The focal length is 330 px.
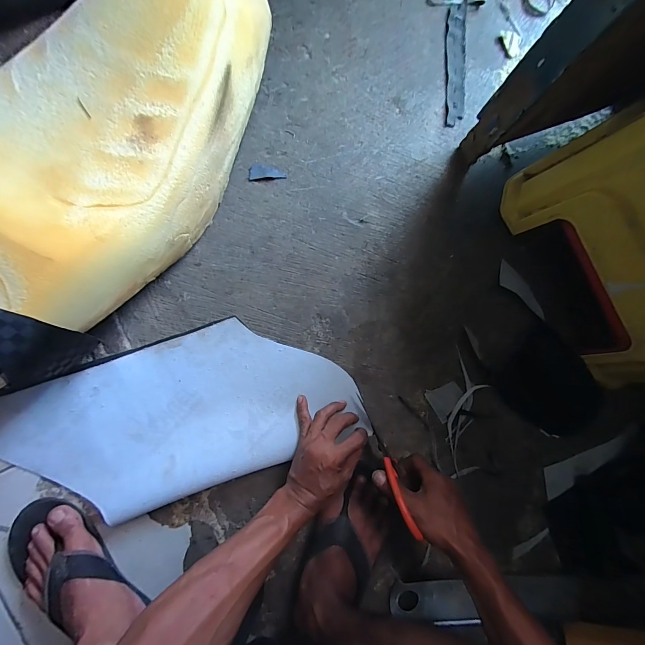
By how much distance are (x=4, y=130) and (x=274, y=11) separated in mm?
404

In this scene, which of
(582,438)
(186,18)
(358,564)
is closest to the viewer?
(186,18)

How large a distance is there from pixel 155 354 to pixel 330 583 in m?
0.404

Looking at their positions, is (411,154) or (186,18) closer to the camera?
(186,18)

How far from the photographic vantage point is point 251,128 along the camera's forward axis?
0.529 m

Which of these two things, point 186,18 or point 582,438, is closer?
point 186,18

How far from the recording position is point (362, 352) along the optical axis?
0.525 meters

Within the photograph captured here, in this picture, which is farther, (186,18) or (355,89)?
(355,89)

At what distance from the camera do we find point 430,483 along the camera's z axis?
41.5cm

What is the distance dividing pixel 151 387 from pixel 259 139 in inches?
16.13

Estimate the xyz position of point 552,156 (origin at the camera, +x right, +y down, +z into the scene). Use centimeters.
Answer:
(32.9, -23.6, 47.7)

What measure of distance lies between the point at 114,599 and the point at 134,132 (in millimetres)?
578

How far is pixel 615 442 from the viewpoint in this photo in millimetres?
523

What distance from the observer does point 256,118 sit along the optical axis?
0.530m

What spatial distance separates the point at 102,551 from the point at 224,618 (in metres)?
0.273

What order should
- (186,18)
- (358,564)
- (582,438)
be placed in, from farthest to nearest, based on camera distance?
(582,438) → (358,564) → (186,18)

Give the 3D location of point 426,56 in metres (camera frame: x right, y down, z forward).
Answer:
(0.166, -0.422, 0.544)

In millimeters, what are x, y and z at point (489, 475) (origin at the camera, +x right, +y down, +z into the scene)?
(268, 247, 518)

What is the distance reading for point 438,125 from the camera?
1.797 feet

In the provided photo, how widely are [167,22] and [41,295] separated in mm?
332

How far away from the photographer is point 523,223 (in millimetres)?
506

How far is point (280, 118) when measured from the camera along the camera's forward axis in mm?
533

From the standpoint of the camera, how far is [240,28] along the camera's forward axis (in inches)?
16.68
